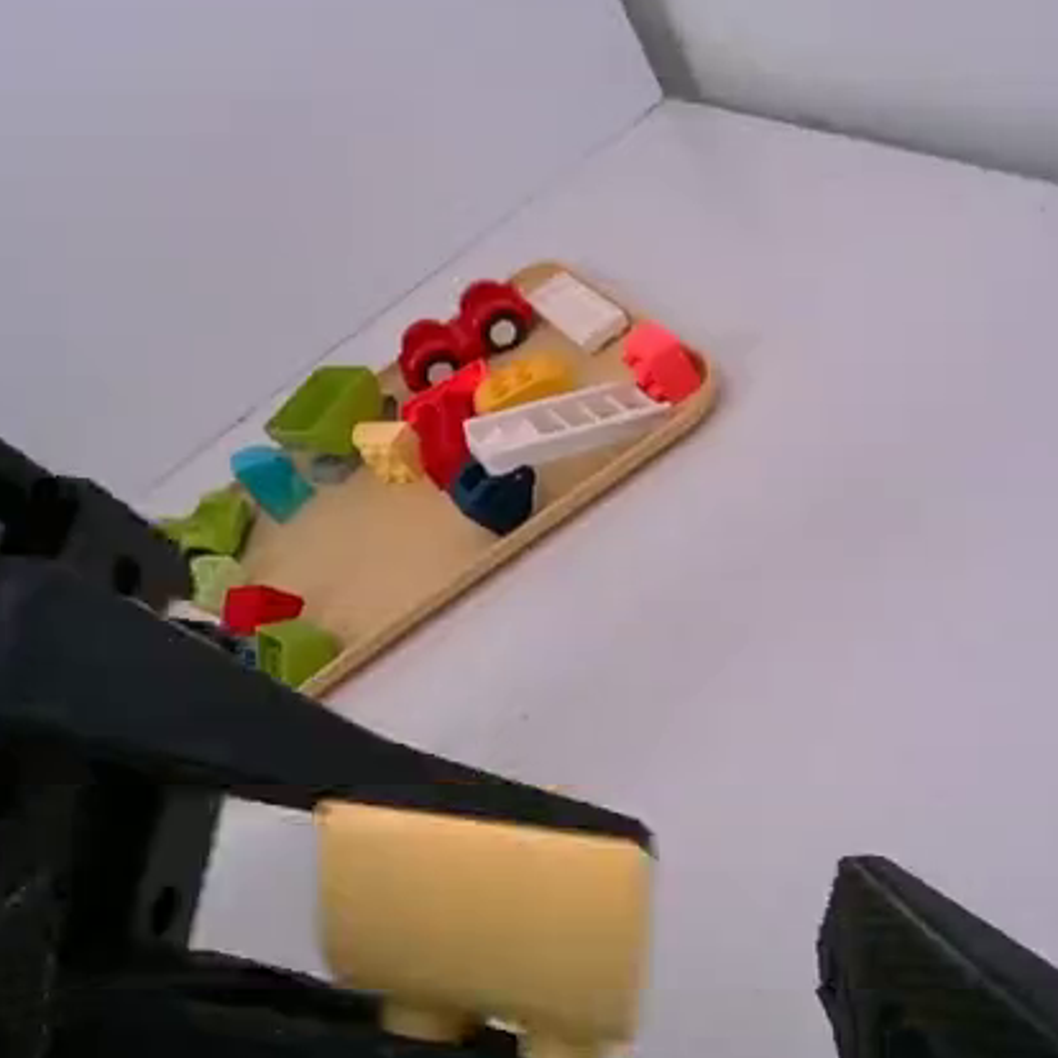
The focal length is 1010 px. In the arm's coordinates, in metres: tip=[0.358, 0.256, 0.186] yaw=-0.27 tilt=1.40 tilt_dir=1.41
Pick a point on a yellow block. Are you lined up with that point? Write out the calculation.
Yellow block: at (466, 921)
Spot straight below the gripper: (467, 939)
Error right in the picture: about 0.001 m
Error up in the picture: about 0.001 m
Picture right, in the arm's axes = (cos(yaw), sin(yaw)) = (cos(-0.27), sin(-0.27)) = (0.964, -0.267)
Picture up, in the arm's axes = (-sin(yaw), cos(yaw)) = (0.267, 0.964)
Move = error right * picture right + error up * picture up = 0.001 * (0.964, -0.267) + 0.001 * (0.267, 0.964) = (0.001, 0.001) m
Target = tip + move = (0.358, 0.256) + (0.001, 0.001) = (0.359, 0.257) m
Length of the move = sqrt(0.001^2 + 0.001^2) = 0.001 m
Lined up (within 0.02 m)? 0.001 < 0.02, so yes
